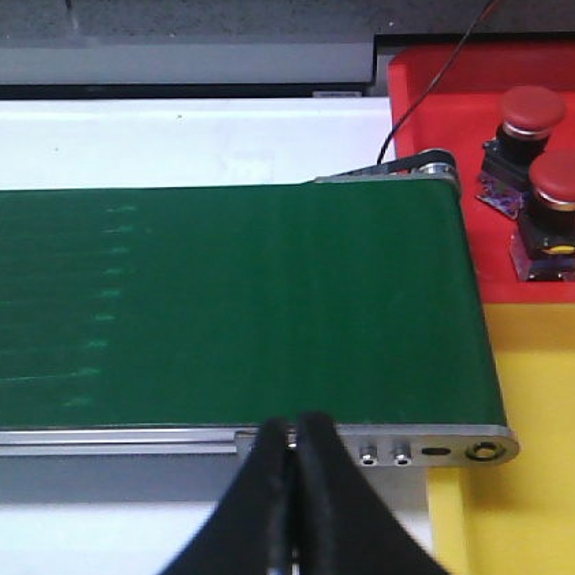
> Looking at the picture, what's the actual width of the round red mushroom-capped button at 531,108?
~0.035 metres.
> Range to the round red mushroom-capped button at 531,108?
~0.392 metres.
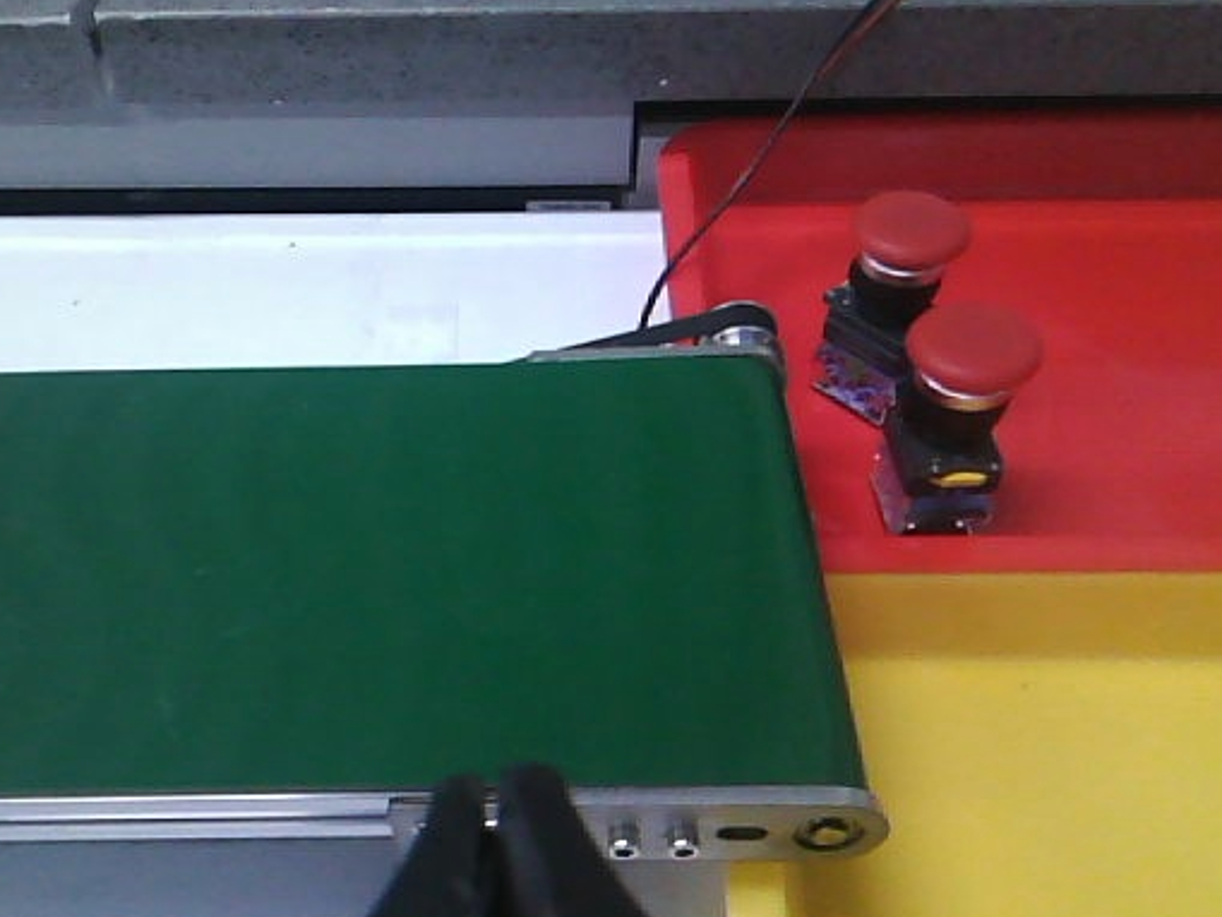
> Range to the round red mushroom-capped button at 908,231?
~0.392 metres.
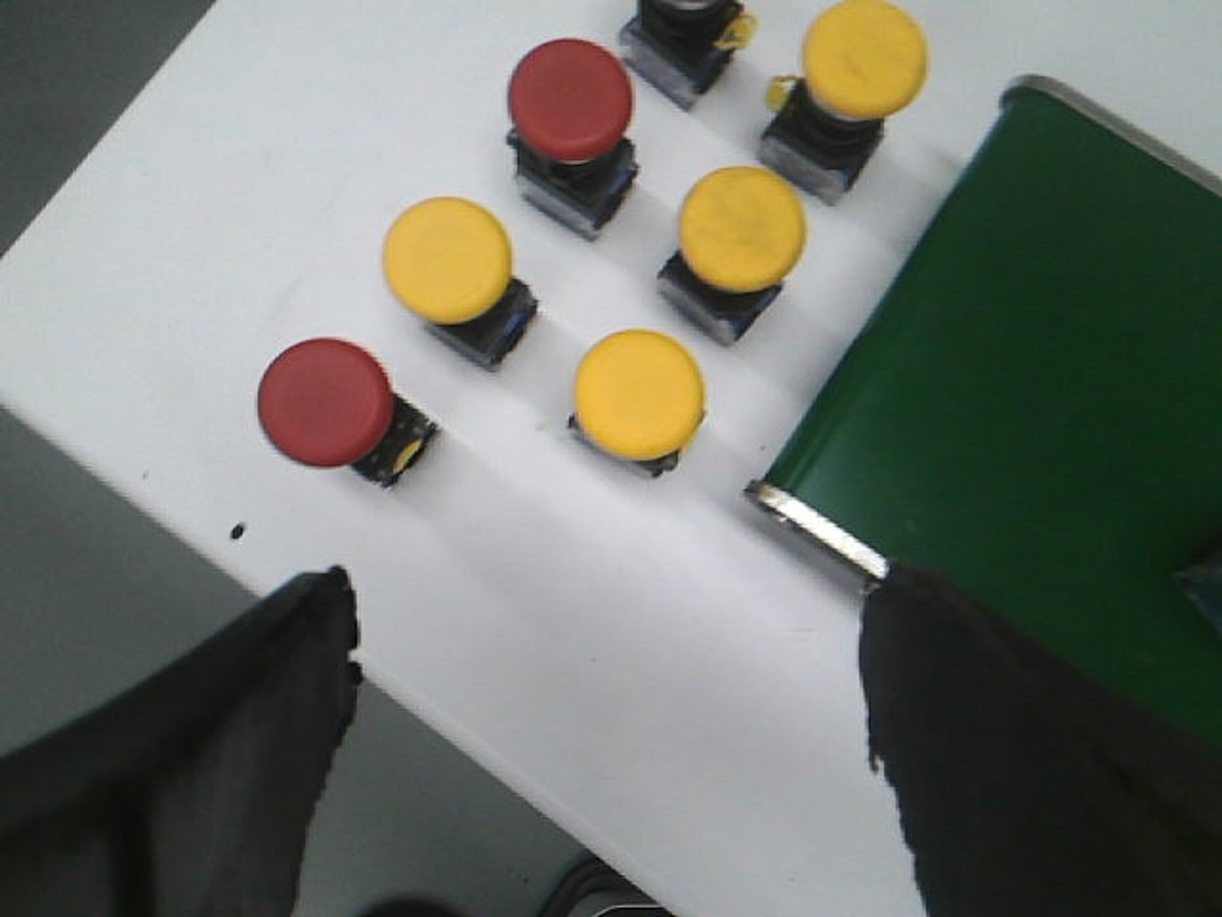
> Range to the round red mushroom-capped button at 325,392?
~0.268 metres.
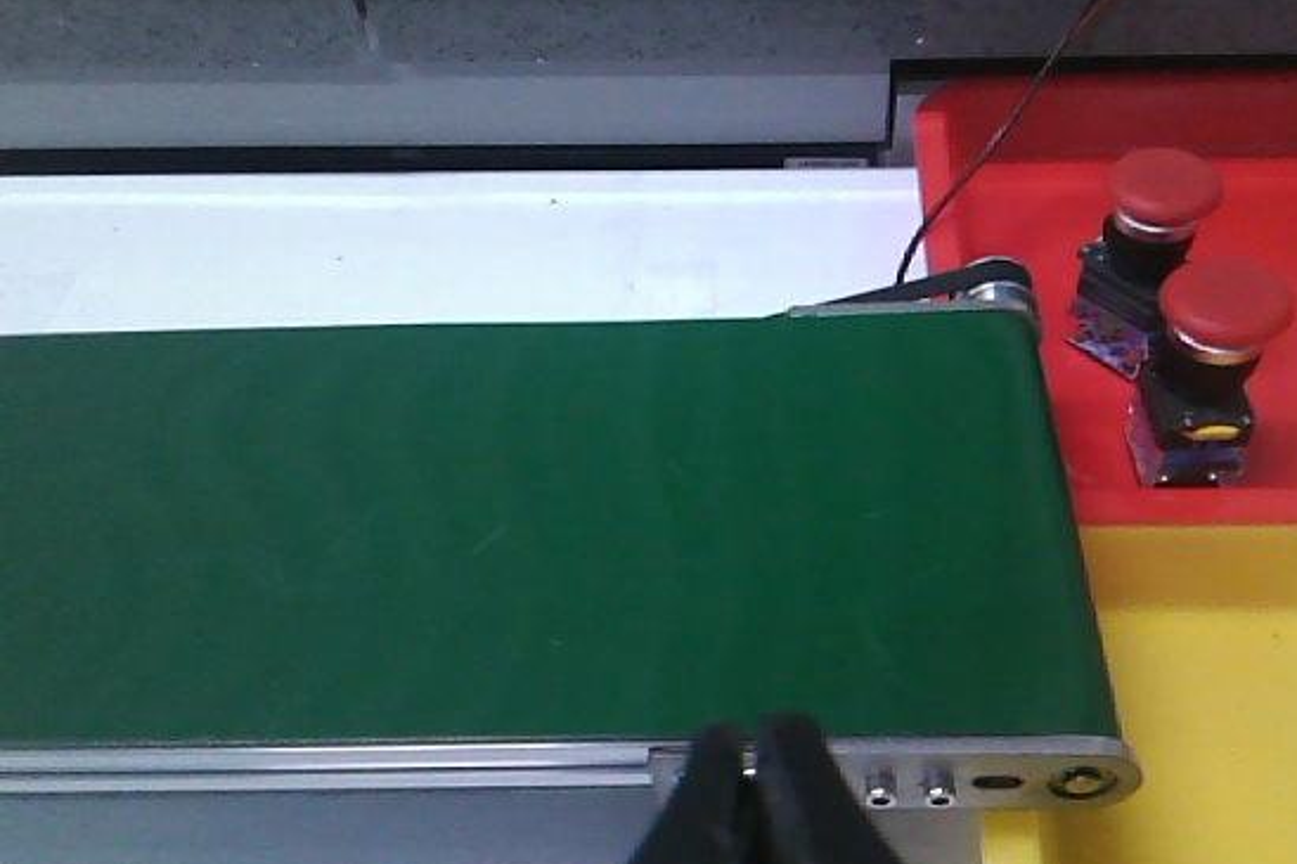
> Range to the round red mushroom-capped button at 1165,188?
~0.391 metres.
